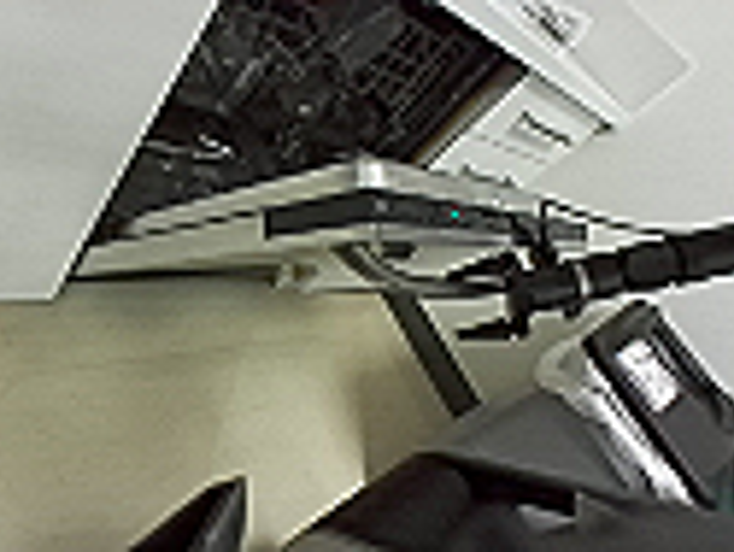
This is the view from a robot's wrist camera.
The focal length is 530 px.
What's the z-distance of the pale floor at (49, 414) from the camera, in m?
0.912m
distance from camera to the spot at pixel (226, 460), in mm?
1094mm
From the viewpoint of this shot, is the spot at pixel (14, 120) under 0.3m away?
no
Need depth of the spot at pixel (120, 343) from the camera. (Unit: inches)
43.1in
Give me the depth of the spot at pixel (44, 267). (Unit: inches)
33.3in
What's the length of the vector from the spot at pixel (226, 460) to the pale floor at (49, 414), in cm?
35.6cm
